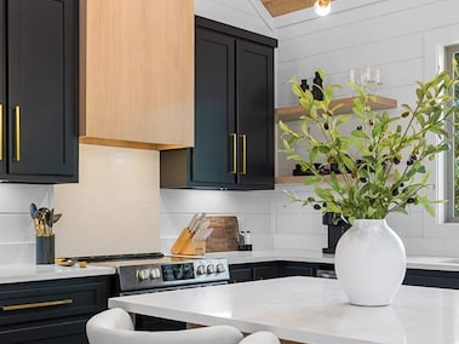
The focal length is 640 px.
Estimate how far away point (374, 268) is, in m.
1.944
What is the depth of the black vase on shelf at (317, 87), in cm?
484.2
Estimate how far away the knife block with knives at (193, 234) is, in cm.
425.0
